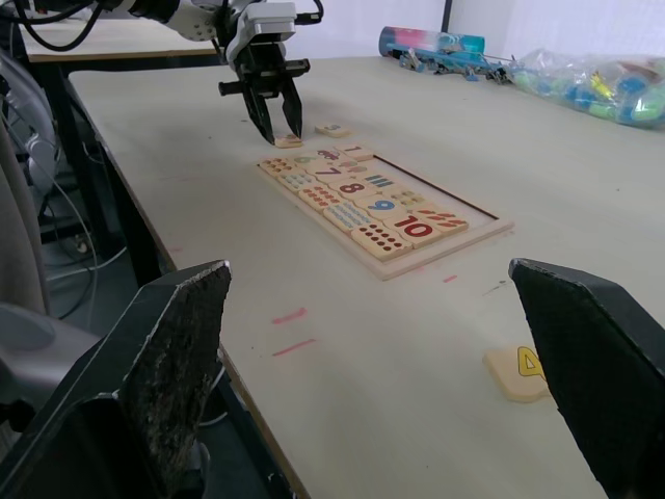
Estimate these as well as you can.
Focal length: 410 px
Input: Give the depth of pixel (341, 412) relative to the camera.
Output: 16.5 centimeters.
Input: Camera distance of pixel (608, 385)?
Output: 6.6 centimeters.
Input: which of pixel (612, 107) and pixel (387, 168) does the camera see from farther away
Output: Pixel (612, 107).
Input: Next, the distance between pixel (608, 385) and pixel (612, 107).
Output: 64.0 centimeters.
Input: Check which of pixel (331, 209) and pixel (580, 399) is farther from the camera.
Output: Pixel (331, 209).
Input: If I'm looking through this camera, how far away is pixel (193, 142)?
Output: 42.6 centimeters.
